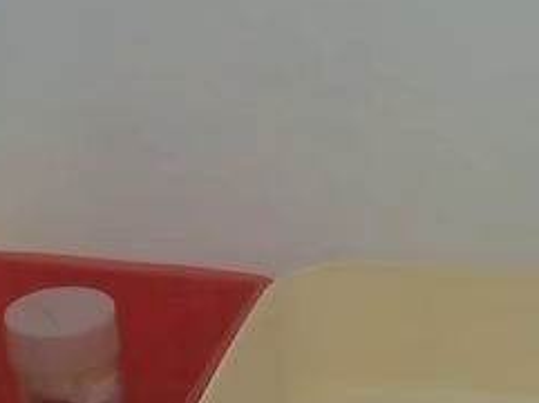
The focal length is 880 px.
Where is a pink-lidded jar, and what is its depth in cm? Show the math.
Position in the image: (61, 330)
Endpoints: (21, 390), (118, 377)
Span in pixels = √((118 − 21)² + (390 − 377)²) = 98 px
Actual span ≈ 4.2 cm
Distance = focal length × actual span ÷ span in pixels = 880 × 4.2 ÷ 98 = 37.7 cm
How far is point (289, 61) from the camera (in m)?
0.472
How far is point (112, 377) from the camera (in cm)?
39.4
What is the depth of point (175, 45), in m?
0.482
